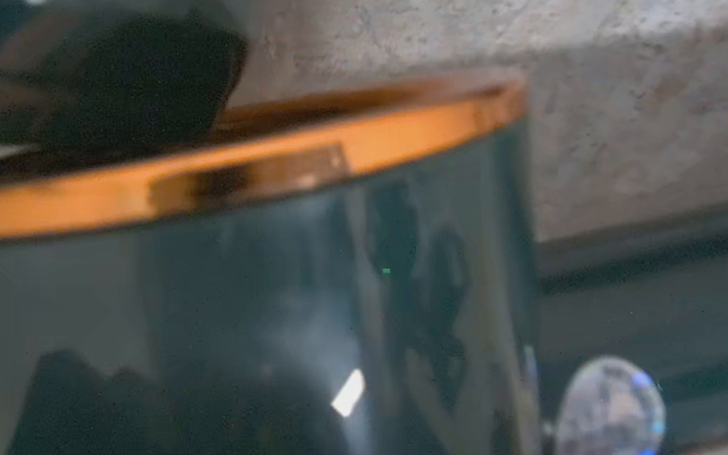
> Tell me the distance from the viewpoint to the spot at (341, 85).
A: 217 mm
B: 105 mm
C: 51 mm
B
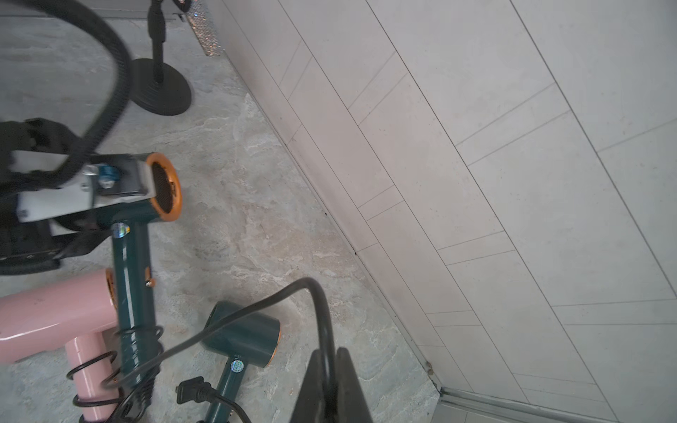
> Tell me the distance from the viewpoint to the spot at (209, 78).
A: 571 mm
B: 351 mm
A
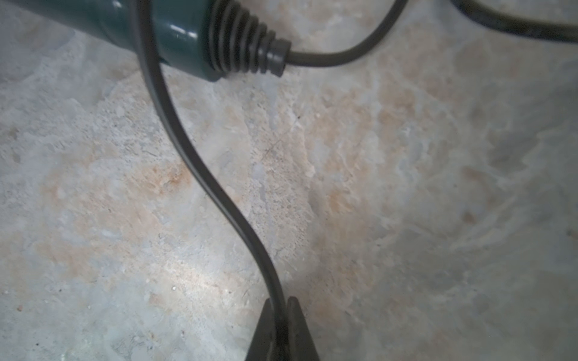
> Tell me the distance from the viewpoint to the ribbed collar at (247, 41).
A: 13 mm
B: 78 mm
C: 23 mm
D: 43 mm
B
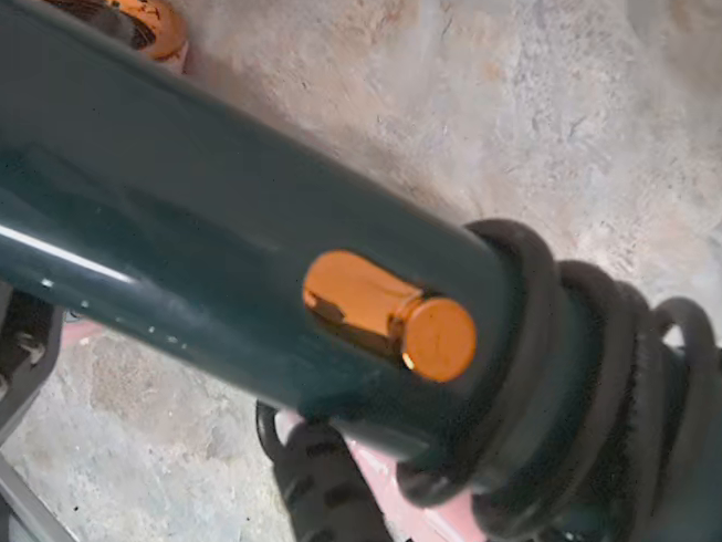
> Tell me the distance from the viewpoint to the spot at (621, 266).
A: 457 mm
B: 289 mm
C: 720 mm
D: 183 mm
D
